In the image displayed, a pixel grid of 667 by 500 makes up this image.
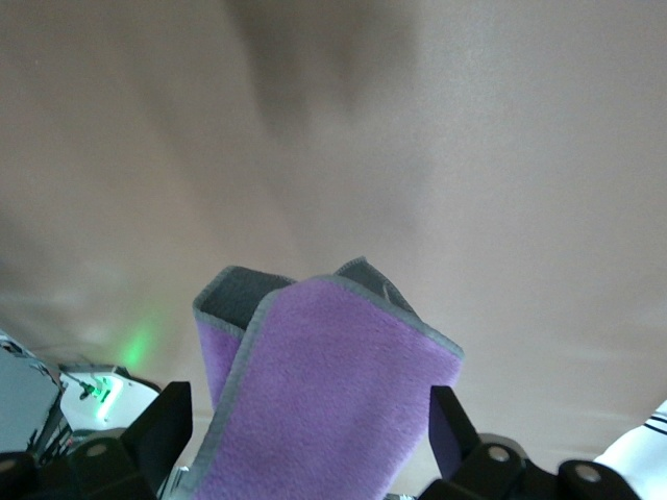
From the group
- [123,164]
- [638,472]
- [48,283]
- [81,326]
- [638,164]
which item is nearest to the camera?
[638,164]

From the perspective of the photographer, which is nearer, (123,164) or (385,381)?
(385,381)

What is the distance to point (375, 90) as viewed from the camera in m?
0.325

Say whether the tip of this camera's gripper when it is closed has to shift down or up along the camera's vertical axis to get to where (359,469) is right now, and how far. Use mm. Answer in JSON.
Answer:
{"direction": "down", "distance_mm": 34}

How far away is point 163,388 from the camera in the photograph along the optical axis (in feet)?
2.753

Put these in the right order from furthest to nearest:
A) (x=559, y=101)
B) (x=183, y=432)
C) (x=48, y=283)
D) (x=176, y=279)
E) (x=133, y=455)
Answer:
(x=48, y=283) → (x=176, y=279) → (x=559, y=101) → (x=183, y=432) → (x=133, y=455)

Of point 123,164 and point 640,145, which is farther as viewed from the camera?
point 123,164

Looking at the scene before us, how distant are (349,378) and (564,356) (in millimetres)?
508

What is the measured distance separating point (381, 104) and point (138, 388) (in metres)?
0.759

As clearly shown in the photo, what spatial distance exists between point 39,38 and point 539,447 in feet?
3.315

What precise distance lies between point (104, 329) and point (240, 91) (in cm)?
53.3

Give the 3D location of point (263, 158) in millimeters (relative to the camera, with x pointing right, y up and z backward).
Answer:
(-71, 92, -387)

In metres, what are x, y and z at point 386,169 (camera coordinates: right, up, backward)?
(0.046, 0.080, -0.380)

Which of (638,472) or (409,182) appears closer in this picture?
(409,182)

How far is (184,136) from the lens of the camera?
37.9 centimetres

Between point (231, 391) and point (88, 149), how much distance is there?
13.69 inches

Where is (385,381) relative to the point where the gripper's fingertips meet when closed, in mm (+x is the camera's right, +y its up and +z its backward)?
(33, 1, -28)

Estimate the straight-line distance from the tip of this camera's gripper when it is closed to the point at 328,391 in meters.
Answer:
0.021

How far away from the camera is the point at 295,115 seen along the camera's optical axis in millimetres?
350

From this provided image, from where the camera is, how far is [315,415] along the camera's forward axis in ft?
0.586

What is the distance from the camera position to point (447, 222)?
1.371 feet

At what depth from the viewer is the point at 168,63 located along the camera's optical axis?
32.8 centimetres

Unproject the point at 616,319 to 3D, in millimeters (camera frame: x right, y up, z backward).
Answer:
(349, -81, -500)

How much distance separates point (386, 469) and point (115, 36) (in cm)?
36.2

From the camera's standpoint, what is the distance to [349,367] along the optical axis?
7.49 inches

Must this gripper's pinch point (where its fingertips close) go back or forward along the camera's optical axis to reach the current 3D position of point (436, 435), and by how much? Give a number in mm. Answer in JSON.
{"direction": "back", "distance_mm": 24}

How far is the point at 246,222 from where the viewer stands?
45.2cm
